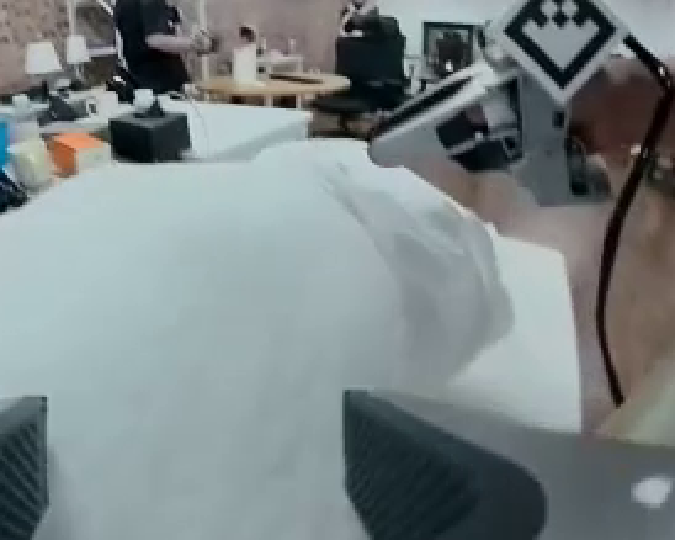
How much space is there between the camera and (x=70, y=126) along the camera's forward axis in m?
0.806

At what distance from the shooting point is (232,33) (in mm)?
3715

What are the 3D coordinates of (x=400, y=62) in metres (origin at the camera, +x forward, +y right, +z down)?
(3.416, 0.705, -1.923)

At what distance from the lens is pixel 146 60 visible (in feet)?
5.131

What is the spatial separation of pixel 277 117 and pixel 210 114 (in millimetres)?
247

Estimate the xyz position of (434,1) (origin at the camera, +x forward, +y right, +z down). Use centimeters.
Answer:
(550.4, 190.0, -421.3)

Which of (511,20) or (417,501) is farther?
(511,20)

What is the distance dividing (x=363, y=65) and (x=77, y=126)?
2953mm

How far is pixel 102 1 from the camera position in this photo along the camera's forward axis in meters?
1.786

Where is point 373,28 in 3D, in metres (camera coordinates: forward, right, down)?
(3.043, 0.447, -2.086)

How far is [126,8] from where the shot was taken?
1.376 metres

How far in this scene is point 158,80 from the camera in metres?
1.646

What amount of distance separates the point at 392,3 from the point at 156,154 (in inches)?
263.50

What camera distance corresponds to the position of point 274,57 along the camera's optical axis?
387.6 centimetres

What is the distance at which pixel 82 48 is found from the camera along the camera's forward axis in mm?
1703

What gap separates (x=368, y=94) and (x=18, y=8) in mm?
2938

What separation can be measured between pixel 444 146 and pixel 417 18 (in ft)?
22.775

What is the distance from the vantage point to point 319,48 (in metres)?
5.706

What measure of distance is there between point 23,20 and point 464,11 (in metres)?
6.233
